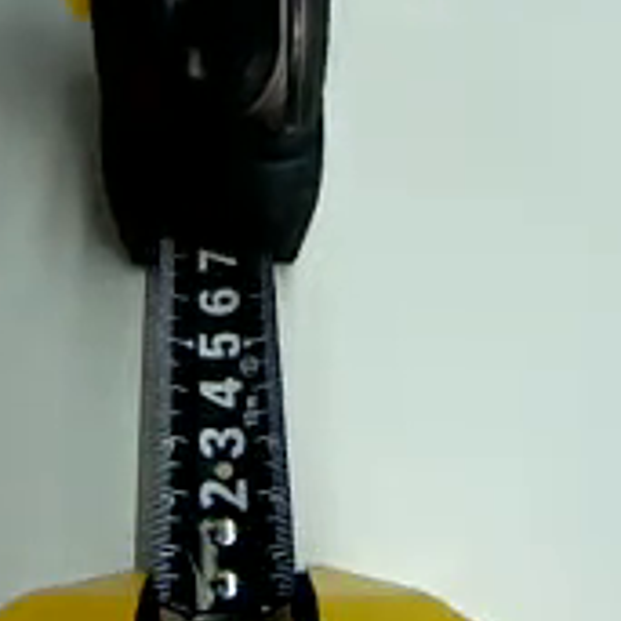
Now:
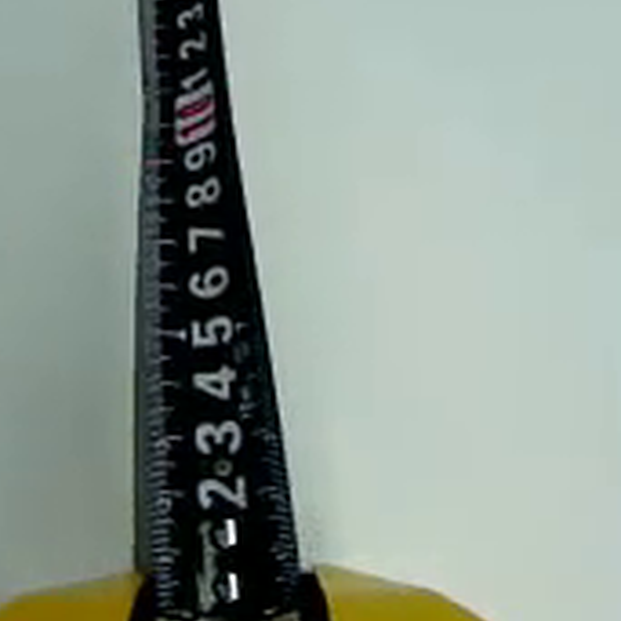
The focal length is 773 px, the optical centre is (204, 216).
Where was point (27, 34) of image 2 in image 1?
out of view
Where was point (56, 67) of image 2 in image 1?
out of view
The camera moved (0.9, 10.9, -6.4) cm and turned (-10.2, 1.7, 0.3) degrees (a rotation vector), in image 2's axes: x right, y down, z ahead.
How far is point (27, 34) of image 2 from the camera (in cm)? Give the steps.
In image 1: out of view, so can't triangulate
Depth by eye ≈ 18.6 cm
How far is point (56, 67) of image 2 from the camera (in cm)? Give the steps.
In image 1: out of view, so can't triangulate
Depth by eye ≈ 18.0 cm
